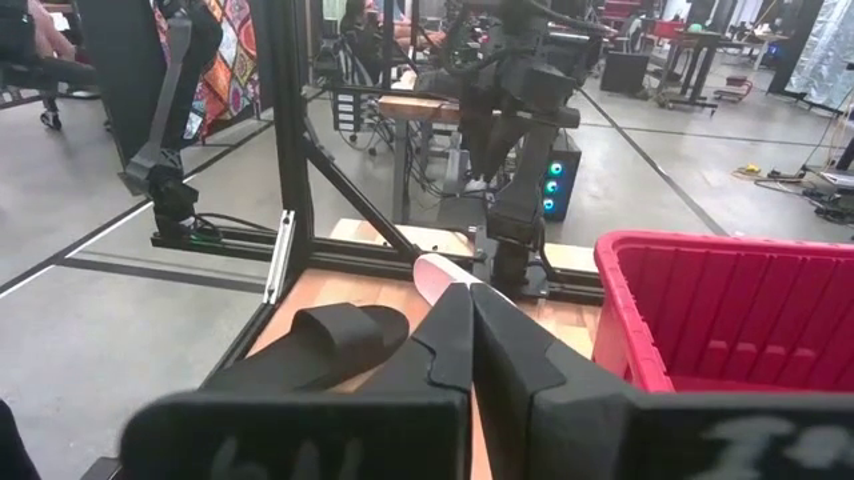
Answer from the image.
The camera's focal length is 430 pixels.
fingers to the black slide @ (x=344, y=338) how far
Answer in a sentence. From the end effector fingertips to the black slide @ (x=344, y=338) it is 444 mm.
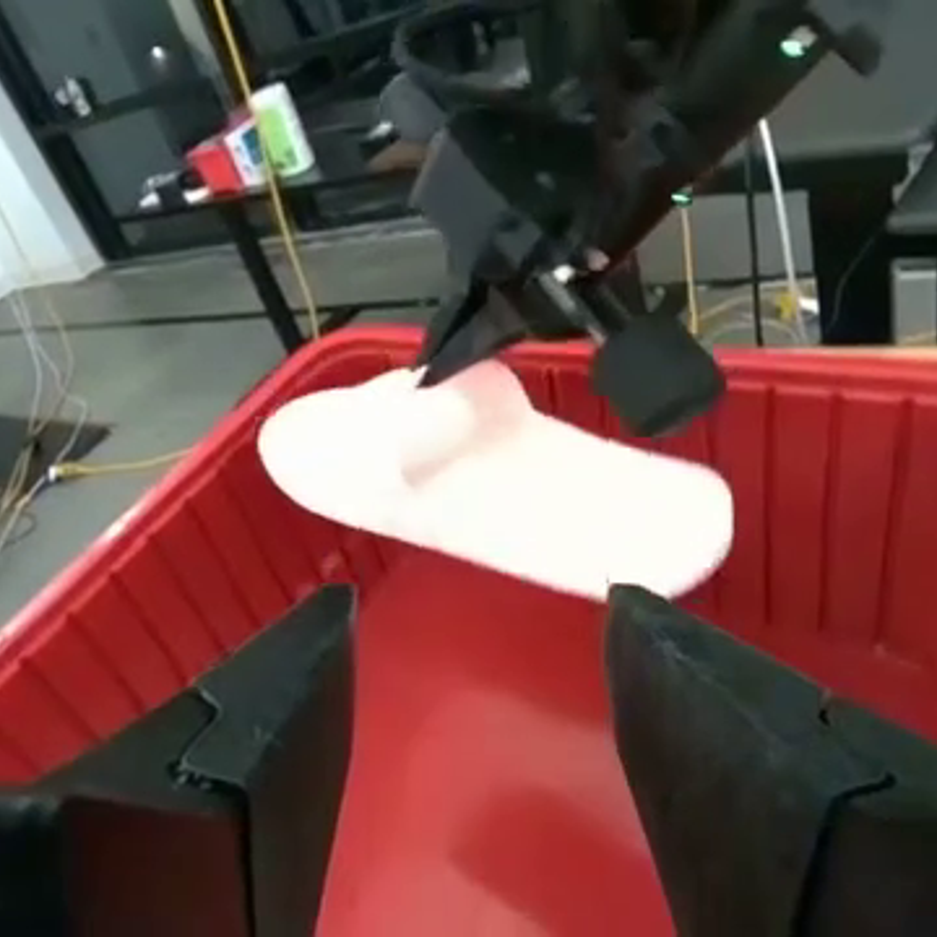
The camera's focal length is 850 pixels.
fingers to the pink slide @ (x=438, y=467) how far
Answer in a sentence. From the end effector fingertips to the pink slide @ (x=438, y=467) it is 304 mm.
